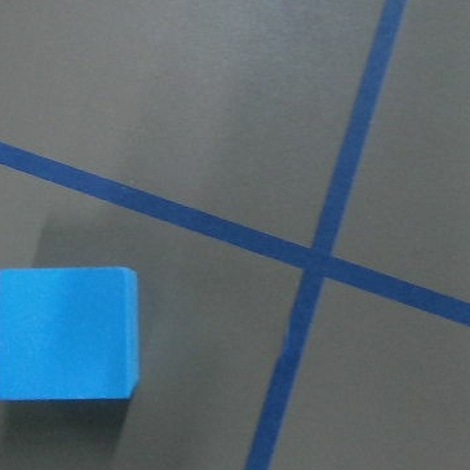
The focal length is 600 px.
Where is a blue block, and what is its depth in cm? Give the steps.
Position in the image: (67, 320)
Opposite edges: (66, 269), (66, 398)
Size in the image = 398 − 269 = 129 px
Physical size ≈ 4.7 cm
Distance = focal length × physical size / size in the image = 600 × 4.7 / 129 = 21.9 cm
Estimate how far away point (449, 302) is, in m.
0.275
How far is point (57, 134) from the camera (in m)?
0.288
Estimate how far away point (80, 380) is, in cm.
22.1
